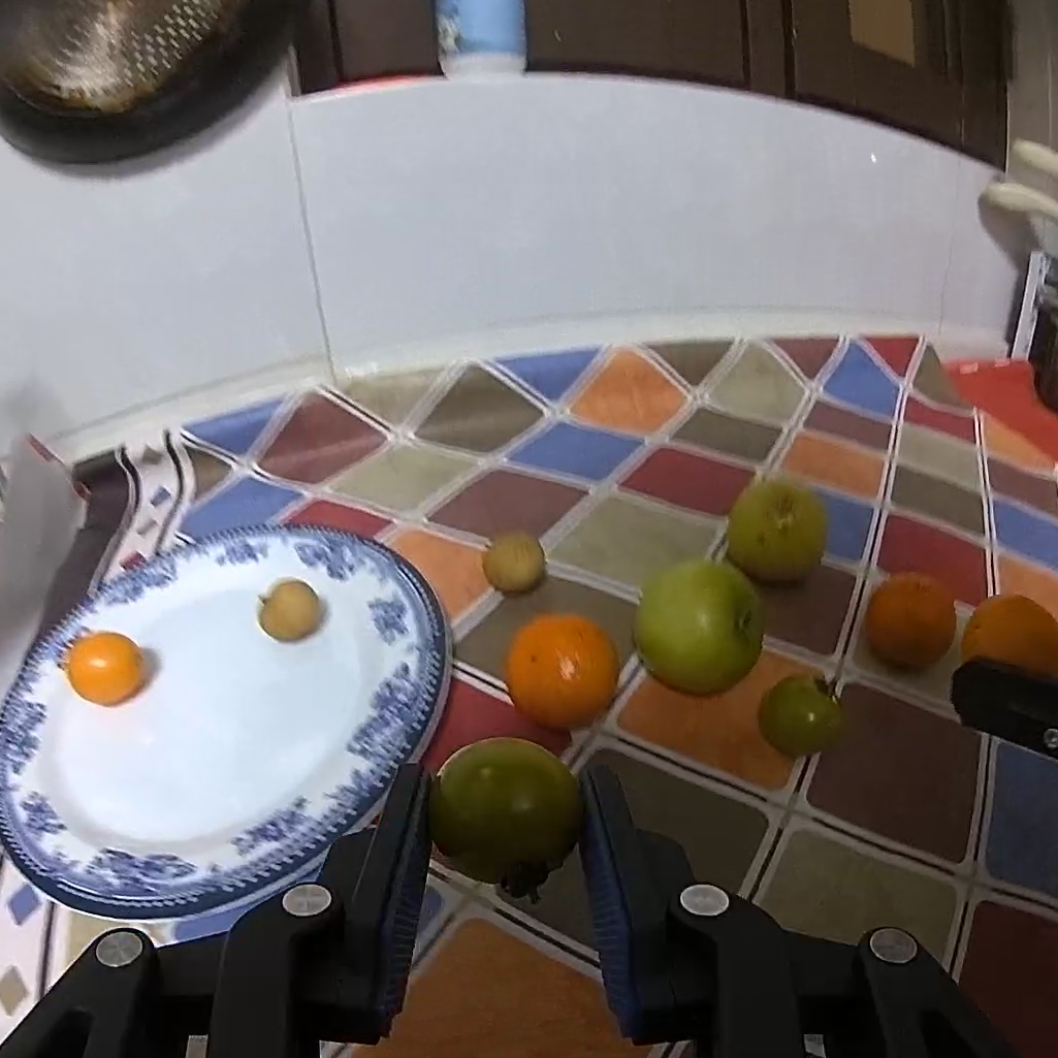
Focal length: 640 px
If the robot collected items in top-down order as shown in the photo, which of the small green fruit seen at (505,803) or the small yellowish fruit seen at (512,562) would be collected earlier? the small yellowish fruit
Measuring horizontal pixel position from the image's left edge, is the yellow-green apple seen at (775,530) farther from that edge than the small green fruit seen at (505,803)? yes
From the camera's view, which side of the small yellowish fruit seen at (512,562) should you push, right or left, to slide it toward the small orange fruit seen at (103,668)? right
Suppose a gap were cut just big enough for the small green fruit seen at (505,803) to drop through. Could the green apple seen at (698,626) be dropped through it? no
